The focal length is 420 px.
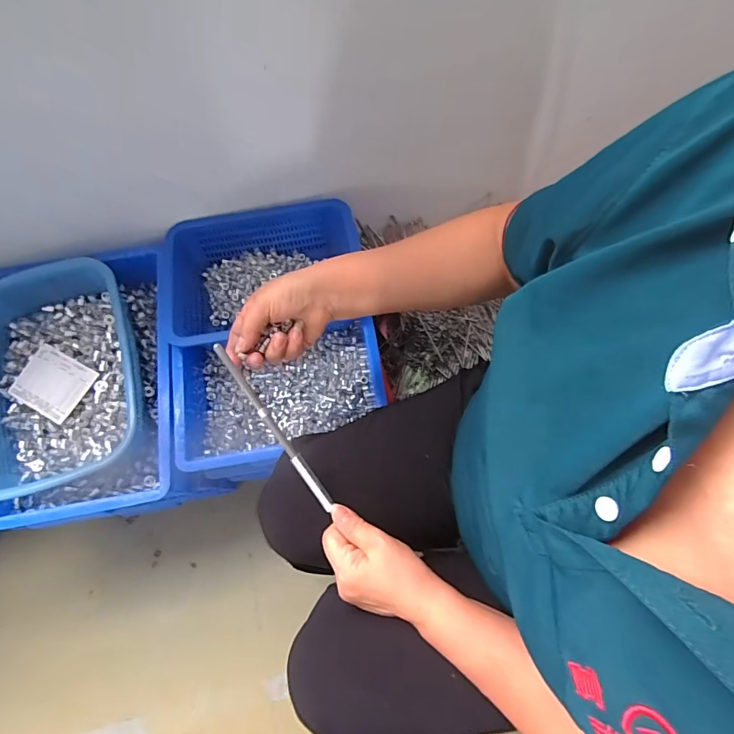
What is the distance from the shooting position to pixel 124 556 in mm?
838

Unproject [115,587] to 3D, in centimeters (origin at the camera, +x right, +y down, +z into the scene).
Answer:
(-49.1, 43.0, 81.8)

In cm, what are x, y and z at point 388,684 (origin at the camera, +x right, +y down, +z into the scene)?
(2.0, 28.8, 38.0)

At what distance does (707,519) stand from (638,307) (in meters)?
0.10

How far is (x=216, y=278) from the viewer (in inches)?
29.42

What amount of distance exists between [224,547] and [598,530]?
804 mm

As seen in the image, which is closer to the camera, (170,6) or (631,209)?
(631,209)

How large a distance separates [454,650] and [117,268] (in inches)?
28.93

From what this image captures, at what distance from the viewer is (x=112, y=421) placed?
62.9cm

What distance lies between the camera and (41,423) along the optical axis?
63.8cm

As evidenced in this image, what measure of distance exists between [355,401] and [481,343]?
11.78 inches

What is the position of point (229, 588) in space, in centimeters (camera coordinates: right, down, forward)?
(-27.1, 43.7, 82.6)

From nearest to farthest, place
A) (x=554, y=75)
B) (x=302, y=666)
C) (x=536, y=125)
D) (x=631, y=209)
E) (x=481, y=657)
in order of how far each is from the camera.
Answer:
(x=631, y=209)
(x=481, y=657)
(x=302, y=666)
(x=554, y=75)
(x=536, y=125)

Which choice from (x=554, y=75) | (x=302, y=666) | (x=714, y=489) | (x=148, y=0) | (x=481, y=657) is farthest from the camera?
(x=554, y=75)

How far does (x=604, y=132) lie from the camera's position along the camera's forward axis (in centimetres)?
74.0

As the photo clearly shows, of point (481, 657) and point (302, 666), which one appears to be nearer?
point (481, 657)

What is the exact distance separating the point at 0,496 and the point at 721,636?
28.82 inches

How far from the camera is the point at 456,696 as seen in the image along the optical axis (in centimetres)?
37.6

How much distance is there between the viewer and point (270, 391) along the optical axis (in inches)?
27.50

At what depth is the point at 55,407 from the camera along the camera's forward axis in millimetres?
632

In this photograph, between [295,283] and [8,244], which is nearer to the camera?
[295,283]

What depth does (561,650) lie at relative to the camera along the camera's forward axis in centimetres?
22.3

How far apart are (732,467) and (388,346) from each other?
70.5 centimetres
